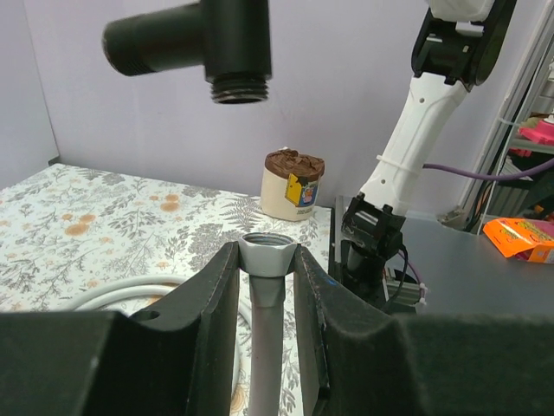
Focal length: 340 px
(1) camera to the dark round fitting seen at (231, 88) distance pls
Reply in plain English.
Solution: The dark round fitting seen at (231, 88) lies at roughly 0.113 m from the camera.
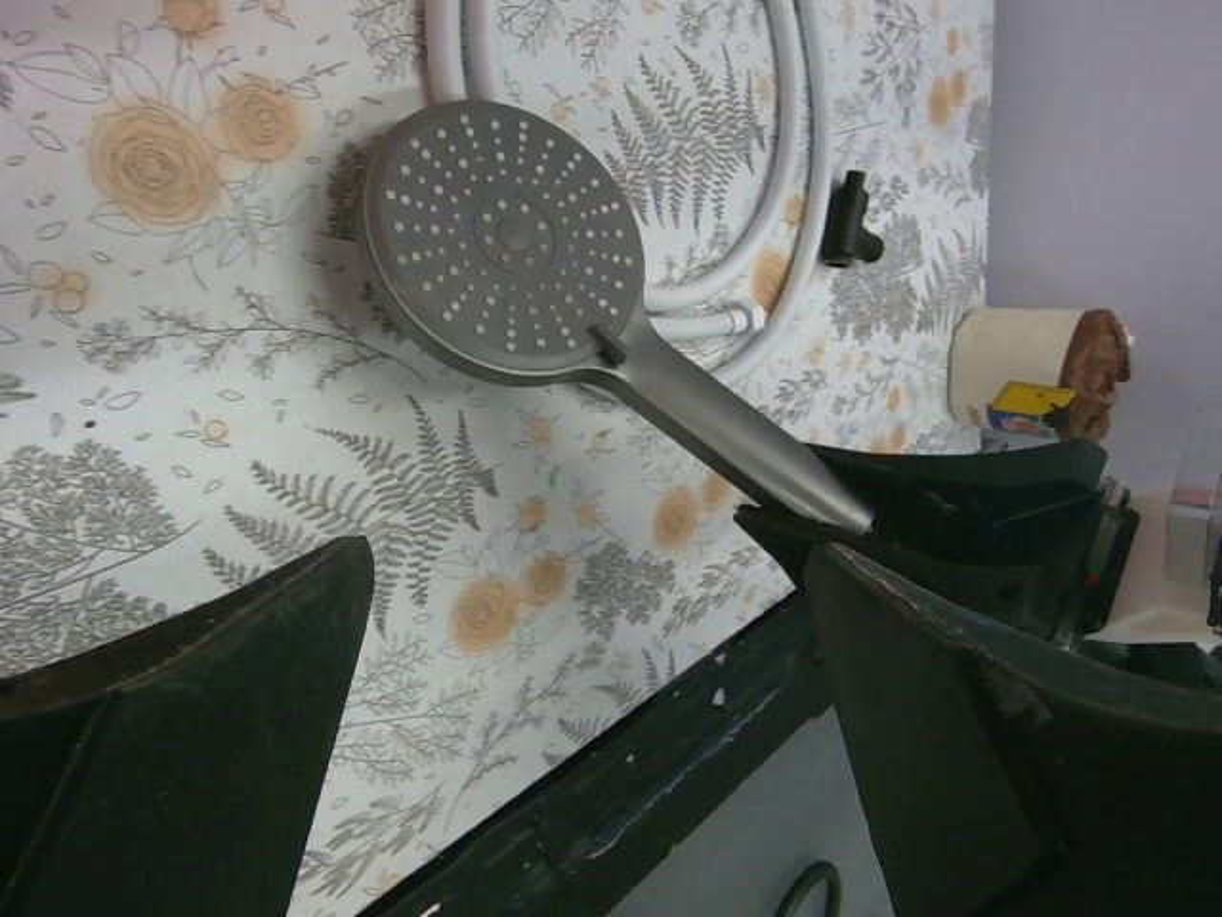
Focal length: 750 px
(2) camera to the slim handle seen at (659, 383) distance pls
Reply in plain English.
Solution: The slim handle seen at (659, 383) lies at roughly 0.302 m from the camera.
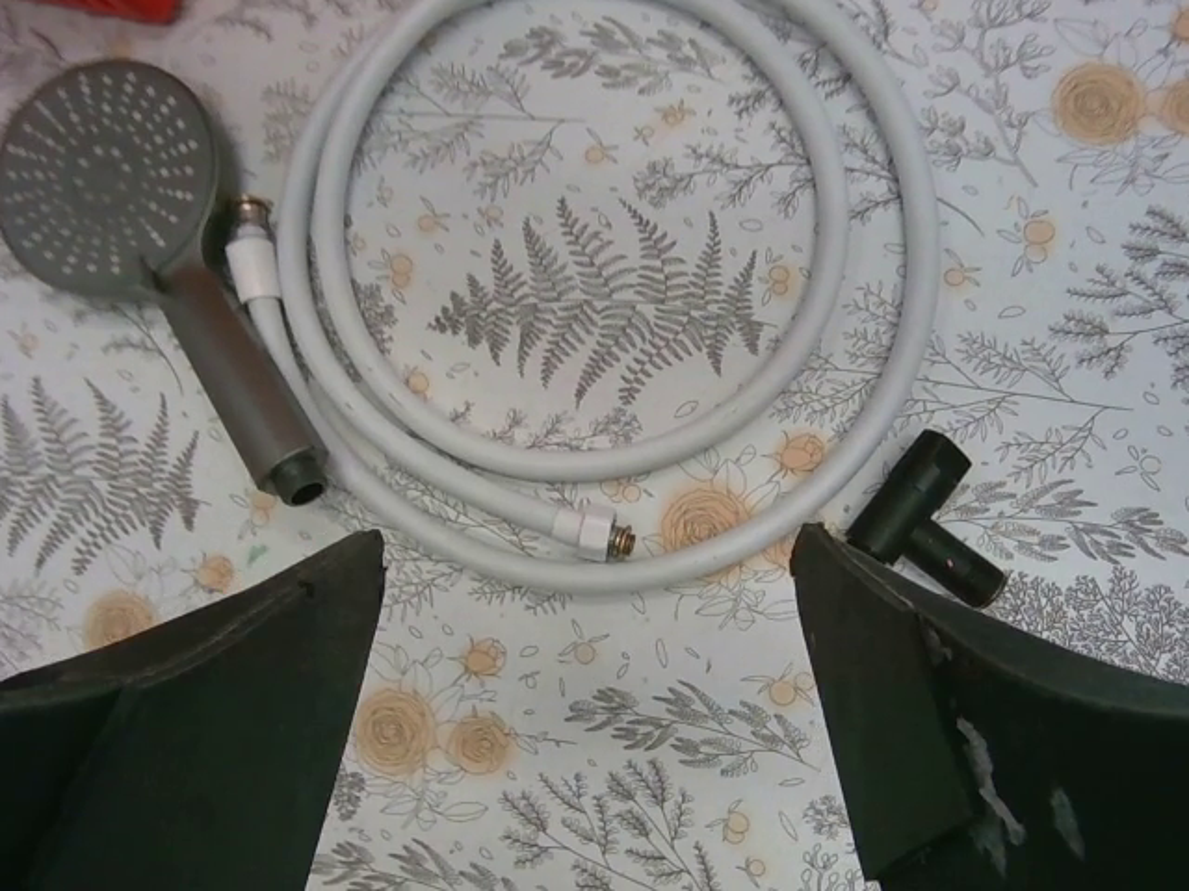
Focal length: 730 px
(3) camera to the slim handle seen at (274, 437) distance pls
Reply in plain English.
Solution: The slim handle seen at (274, 437) lies at roughly 0.304 m from the camera.
